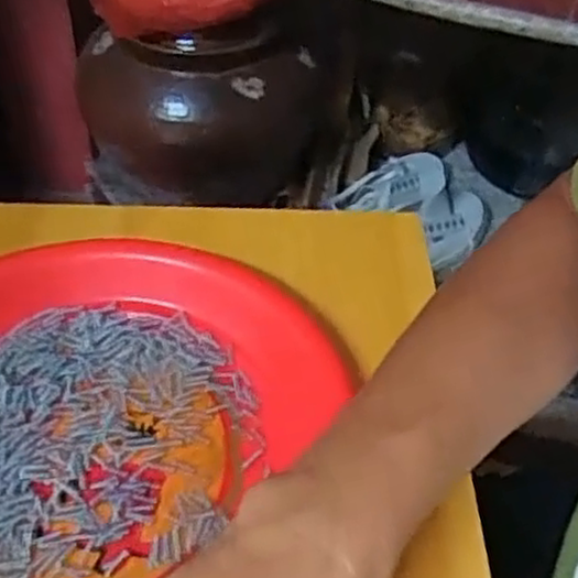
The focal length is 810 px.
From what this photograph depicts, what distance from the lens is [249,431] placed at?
14.81 inches

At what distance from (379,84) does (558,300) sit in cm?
85.5

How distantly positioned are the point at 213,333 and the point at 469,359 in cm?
14.8

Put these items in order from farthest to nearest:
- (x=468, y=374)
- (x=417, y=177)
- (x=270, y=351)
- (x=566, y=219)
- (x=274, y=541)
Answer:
(x=417, y=177) > (x=270, y=351) > (x=566, y=219) > (x=468, y=374) > (x=274, y=541)

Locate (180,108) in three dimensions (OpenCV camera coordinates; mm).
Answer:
(-121, -202, 897)

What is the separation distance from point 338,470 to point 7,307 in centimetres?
21.5

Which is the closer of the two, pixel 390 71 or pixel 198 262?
pixel 198 262

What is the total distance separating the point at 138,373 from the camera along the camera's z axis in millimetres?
392

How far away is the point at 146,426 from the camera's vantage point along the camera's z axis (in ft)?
1.233

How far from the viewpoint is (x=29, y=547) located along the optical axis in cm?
33.7

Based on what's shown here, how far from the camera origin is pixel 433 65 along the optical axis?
43.54 inches

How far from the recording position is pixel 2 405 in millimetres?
375

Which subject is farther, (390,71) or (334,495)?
(390,71)

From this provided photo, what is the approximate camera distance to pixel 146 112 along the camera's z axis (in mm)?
917

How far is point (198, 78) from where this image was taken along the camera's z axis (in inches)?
34.69

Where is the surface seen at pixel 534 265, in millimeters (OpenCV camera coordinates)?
(101, -10, 331)

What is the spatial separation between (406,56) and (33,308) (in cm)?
81.7

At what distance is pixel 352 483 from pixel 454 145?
977 mm

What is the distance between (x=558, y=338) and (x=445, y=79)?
2.828 feet

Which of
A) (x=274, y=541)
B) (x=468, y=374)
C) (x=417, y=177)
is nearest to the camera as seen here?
(x=274, y=541)

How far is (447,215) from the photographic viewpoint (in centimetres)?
101.1

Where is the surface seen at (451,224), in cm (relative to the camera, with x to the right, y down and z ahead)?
(20.7, -8.3, 102.1)

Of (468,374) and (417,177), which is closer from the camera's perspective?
(468,374)
